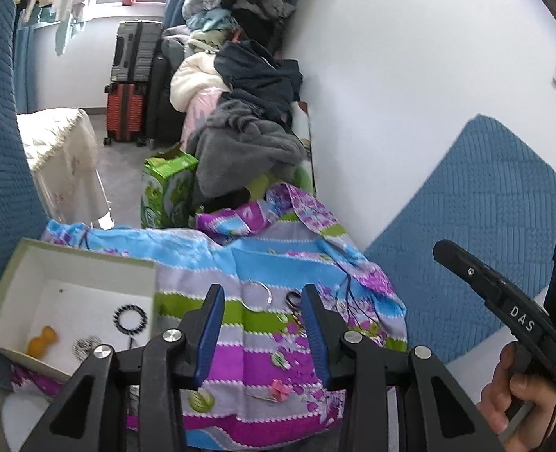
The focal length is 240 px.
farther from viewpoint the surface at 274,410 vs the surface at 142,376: The surface at 274,410.
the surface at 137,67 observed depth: 39.2 in.
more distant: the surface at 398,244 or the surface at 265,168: The surface at 265,168.
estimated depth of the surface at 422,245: 17.6 in.
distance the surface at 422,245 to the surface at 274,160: 17.8 in.
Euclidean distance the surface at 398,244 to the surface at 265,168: 16.2 in.
